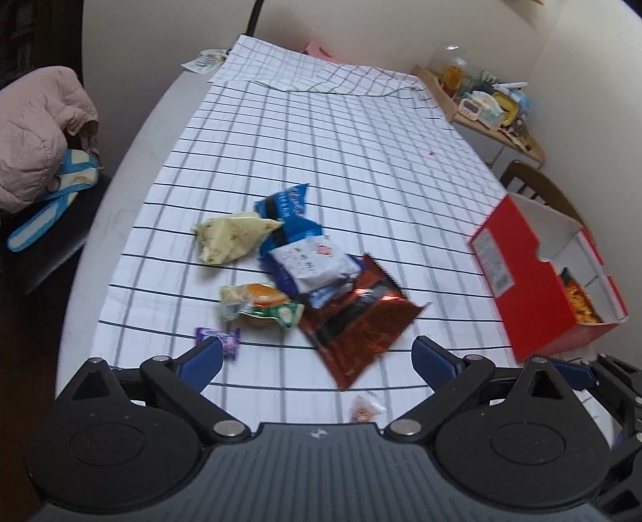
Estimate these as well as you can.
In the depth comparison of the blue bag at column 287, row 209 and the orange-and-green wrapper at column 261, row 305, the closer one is the orange-and-green wrapper.
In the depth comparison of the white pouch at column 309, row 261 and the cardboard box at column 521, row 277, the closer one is the white pouch.
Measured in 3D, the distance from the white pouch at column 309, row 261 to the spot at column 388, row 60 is 41.2 inches.
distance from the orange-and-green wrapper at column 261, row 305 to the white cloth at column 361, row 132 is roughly 18.4 inches
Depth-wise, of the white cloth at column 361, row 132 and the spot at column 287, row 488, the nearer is the spot at column 287, row 488.
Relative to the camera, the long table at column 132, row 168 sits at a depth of 13.1 inches.
